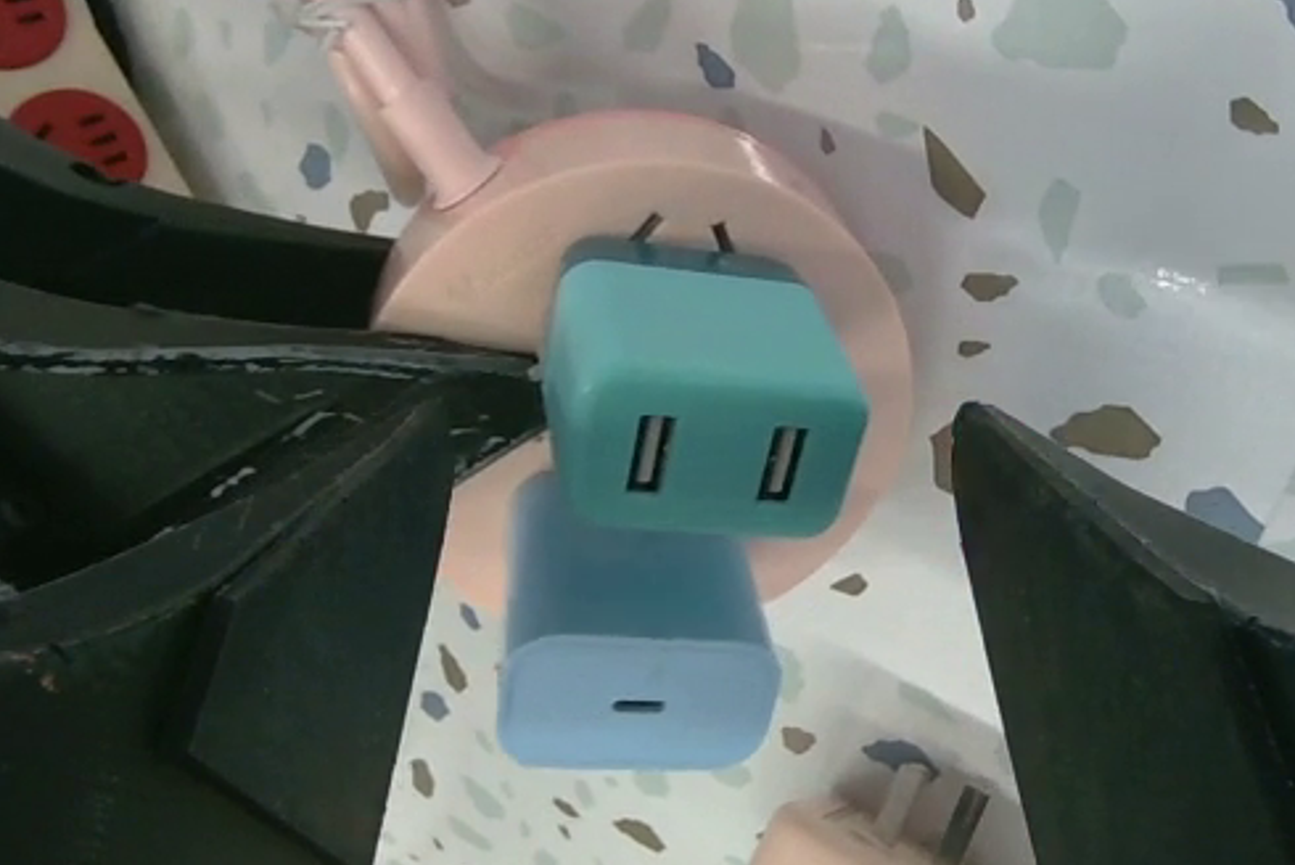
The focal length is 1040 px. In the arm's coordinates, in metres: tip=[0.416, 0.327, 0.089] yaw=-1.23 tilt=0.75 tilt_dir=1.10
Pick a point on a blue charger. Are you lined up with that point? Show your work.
Blue charger: at (638, 665)
Spot straight below the gripper: (698, 429)
Gap right in the picture ≈ -0.003 m
Gap up in the picture ≈ -0.035 m
Picture right, in the arm's axes = (cos(yaw), sin(yaw)) = (cos(-1.23), sin(-1.23)) = (0.334, -0.942)
Picture up, in the arm's axes = (-sin(yaw), cos(yaw)) = (0.942, 0.334)
Move = gap right × picture right + gap up × picture up = -0.003 × (0.334, -0.942) + (-0.035) × (0.942, 0.334) = (-0.034, -0.009) m
Target = tip + move = (0.416, 0.327) + (-0.034, -0.009) = (0.382, 0.318) m
Length of the move = √((-0.034)² + (-0.009)²) = 0.035 m
Lined up (within 0.02 m)? 0.035 ≥ 0.02, so no
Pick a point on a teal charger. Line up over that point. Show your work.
Teal charger: at (706, 406)
Spot straight below the gripper: (698, 429)
Gap right in the picture ≈ 0.009 m
Gap up in the picture ≈ 0.011 m
Picture right, in the arm's axes = (cos(yaw), sin(yaw)) = (cos(-1.23), sin(-1.23)) = (0.334, -0.942)
Picture up, in the arm's axes = (-sin(yaw), cos(yaw)) = (0.942, 0.334)
Move = gap right × picture right + gap up × picture up = 0.009 × (0.334, -0.942) + 0.011 × (0.942, 0.334) = (0.013, -0.005) m
Target = tip + move = (0.416, 0.327) + (0.013, -0.005) = (0.429, 0.322) m
Length of the move = √(0.013² + (-0.005)²) = 0.014 m
Already lined up (within 0.02 m)? 0.014 < 0.02, so yes
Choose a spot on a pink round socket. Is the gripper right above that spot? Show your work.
Pink round socket: at (471, 268)
Spot straight below the gripper: (698, 429)
Gap right in the picture ≈ -0.043 m
Gap up in the picture ≈ 0.016 m
Picture right, in the arm's axes = (cos(yaw), sin(yaw)) = (cos(-1.23), sin(-1.23)) = (0.334, -0.942)
Picture up, in the arm's axes = (-sin(yaw), cos(yaw)) = (0.942, 0.334)
Move = gap right × picture right + gap up × picture up = -0.043 × (0.334, -0.942) + 0.016 × (0.942, 0.334) = (0.001, 0.046) m
Target = tip + move = (0.416, 0.327) + (0.001, 0.046) = (0.417, 0.373) m
Length of the move = √(0.001² + 0.046²) = 0.046 m
Lined up (within 0.02 m)? 0.046 ≥ 0.02, so no
